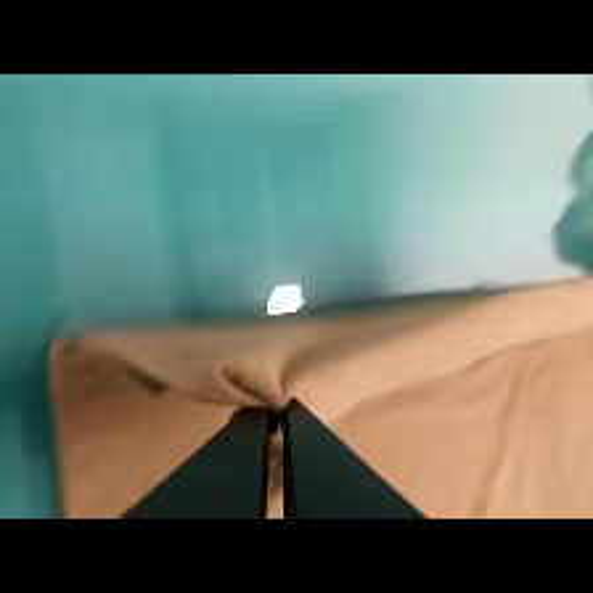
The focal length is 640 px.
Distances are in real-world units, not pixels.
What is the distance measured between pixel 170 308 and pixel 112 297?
25 mm

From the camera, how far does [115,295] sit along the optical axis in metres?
0.245

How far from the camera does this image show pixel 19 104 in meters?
0.229

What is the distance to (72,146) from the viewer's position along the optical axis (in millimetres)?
239

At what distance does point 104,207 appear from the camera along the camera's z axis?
24.5cm

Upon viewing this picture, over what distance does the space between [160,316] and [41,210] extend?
60mm

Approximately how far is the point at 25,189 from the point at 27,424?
0.275 ft

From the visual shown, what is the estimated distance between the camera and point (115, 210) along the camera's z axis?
0.247 meters

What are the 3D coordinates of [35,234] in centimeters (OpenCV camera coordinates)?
(-8.7, -2.6, 22.9)

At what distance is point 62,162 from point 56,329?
0.204 feet

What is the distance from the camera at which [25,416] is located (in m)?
0.223

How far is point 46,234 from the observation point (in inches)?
9.10

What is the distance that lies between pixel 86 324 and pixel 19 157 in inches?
2.53

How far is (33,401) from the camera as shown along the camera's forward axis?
8.85 inches

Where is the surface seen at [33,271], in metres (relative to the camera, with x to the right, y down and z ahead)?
(-0.087, -0.013, 0.227)

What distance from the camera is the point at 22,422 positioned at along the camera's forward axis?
0.222 metres

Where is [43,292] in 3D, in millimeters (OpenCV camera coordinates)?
(-84, -5, 229)
